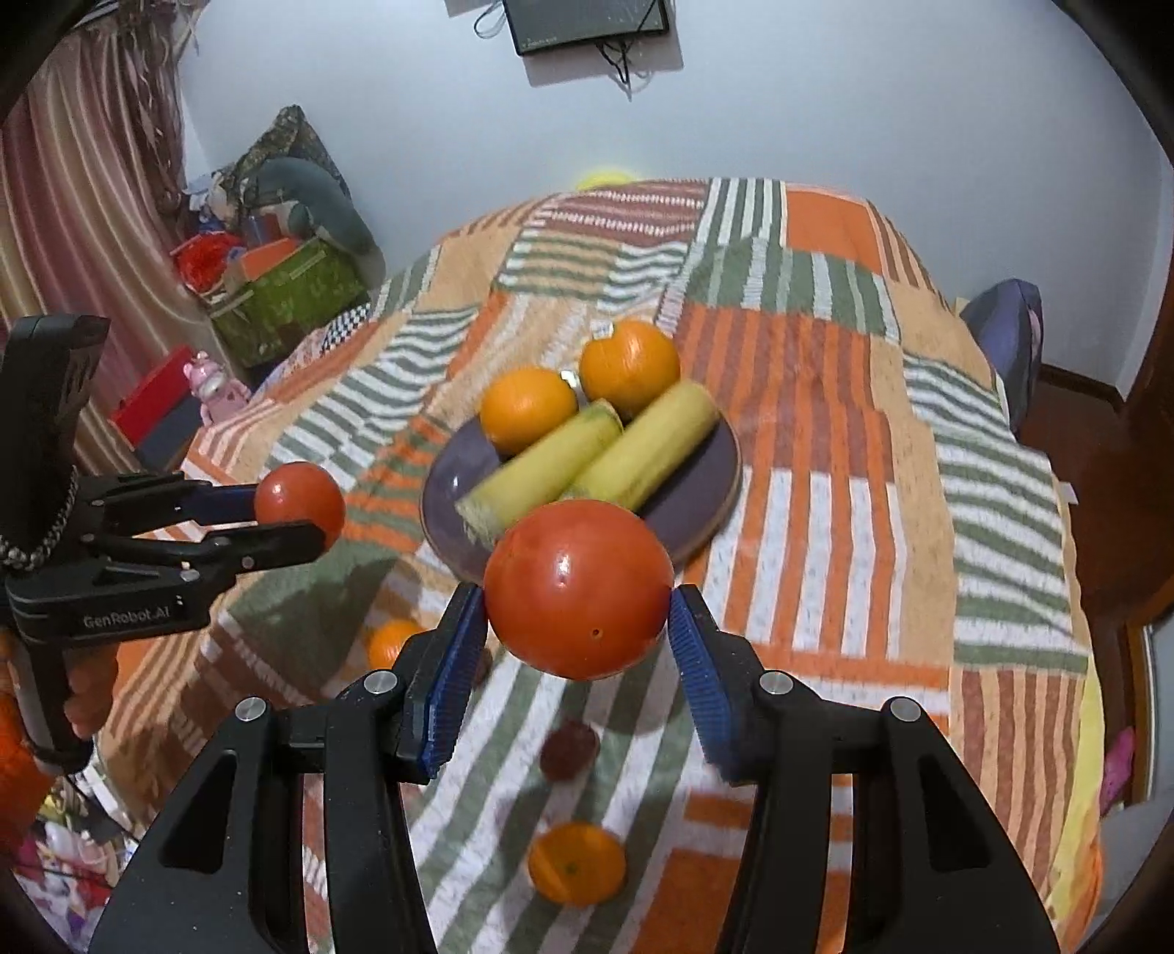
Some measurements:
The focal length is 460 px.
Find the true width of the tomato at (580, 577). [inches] Close to 1.9 inches.
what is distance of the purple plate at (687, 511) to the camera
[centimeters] Maybe 22.8 centimeters.
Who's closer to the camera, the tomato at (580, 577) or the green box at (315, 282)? The tomato is in front.
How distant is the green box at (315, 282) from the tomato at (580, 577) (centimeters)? Around 162.4 centimeters.
